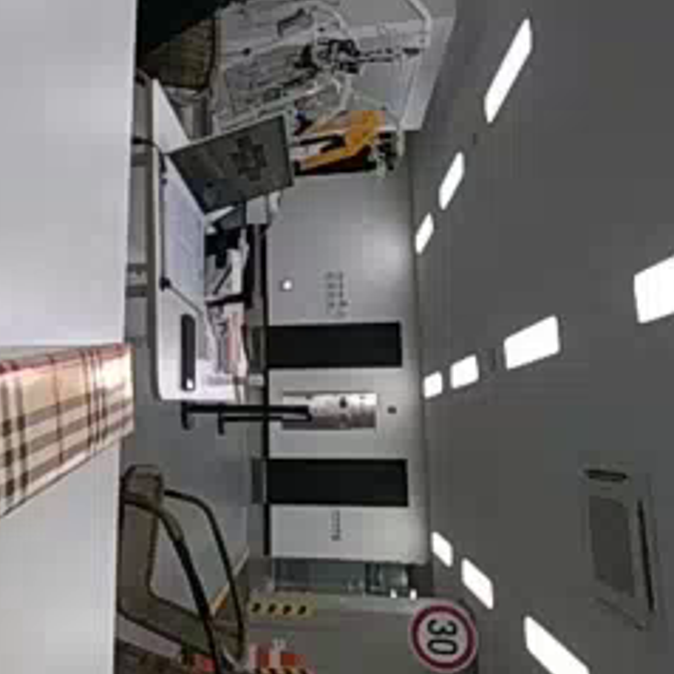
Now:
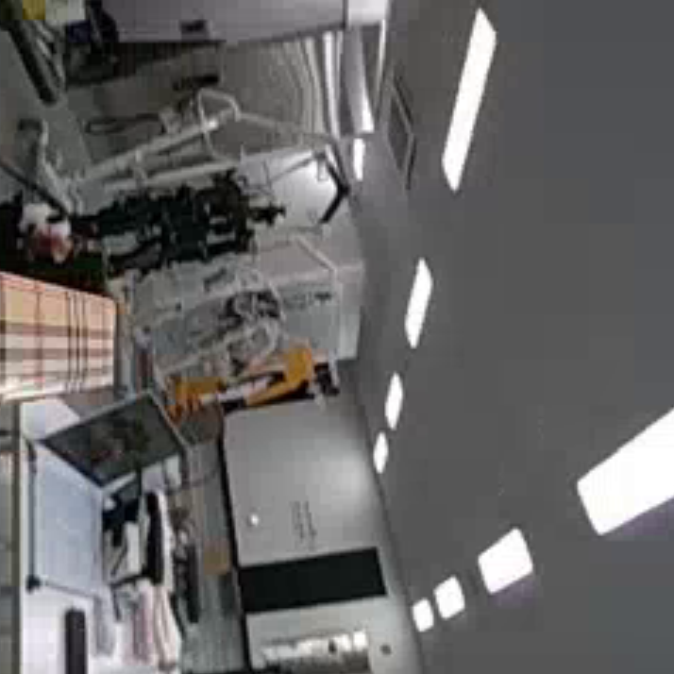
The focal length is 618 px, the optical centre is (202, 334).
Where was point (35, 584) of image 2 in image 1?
[166, 284]
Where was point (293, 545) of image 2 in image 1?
[323, 311]
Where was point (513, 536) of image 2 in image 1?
[547, 323]
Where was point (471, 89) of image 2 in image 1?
out of view
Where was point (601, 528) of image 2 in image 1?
[645, 317]
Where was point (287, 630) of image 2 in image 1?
[304, 385]
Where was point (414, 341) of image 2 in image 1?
[493, 116]
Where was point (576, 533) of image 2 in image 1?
[617, 321]
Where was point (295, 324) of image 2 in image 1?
[372, 82]
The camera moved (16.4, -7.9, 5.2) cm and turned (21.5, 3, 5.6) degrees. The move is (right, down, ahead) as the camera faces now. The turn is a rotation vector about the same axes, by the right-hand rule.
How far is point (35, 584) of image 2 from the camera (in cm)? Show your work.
In image 1: (166, 284)
Lens distortion: small
Corrected for the turn = (166, 284) rotated by (-21.5, -3, -5.6) degrees = (138, 527)
Disparity in x = 138 - 35 = 103 px
Pixels from centre = 138 - 202 = -64 px
Depth = (focal length * move right - pixels from centre * move ahead) / disparity = (618 * 16.4 - (-64) * 5.2) / 103 = (10135.2 - (-332.8)) / 103 = 10468 / 103 = 101.6 cm
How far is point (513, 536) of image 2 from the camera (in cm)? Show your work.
In image 1: (547, 323)
Lens distortion: small
Corrected for the turn = (547, 323) rotated by (-21.5, -3, -5.6) degrees = (532, 527)
Disparity in x = 532 - 513 = 19 px
Pixels from centre = 532 - 202 = 330 px
Depth = (focal length * move right - pixels from centre * move ahead) / disparity = (618 * 16.4 - 330 * 5.2) / 19 = (10135.2 - 1716) / 19 = 8419.2 / 19 = 443.1 cm
